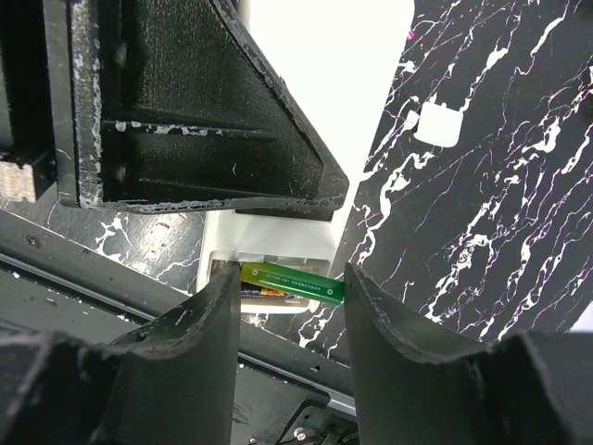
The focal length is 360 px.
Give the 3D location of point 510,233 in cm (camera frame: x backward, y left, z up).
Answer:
(-43.6, -25.4, -0.8)

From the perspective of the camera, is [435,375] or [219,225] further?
[219,225]

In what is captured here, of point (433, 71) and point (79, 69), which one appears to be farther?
point (433, 71)

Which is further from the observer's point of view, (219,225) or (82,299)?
(82,299)

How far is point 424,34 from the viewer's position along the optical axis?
330 mm

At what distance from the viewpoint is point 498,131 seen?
38.7 centimetres

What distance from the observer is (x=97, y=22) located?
0.075 m

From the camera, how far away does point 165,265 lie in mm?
319

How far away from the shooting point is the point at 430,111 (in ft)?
1.148

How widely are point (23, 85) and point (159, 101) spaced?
0.097ft

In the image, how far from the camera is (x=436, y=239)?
404mm

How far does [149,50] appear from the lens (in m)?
0.091

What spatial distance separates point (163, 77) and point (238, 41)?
0.072 ft

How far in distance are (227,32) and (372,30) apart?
0.147 ft

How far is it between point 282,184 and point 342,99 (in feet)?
0.111

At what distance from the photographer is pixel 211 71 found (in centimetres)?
9.7

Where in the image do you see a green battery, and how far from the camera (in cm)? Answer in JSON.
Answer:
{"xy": [295, 283], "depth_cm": 14.6}

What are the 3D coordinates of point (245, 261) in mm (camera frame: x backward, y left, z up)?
(-143, 22, -14)
